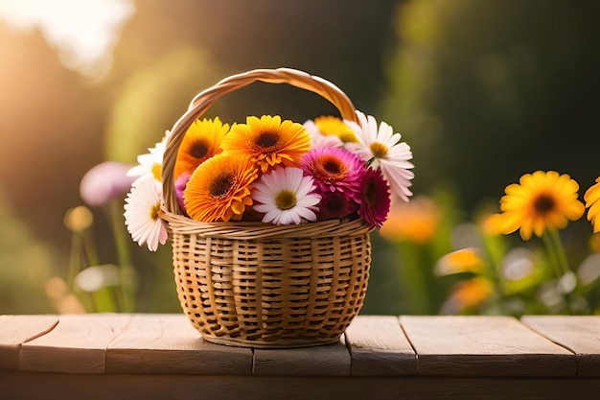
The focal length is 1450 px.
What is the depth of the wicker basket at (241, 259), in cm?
152.9
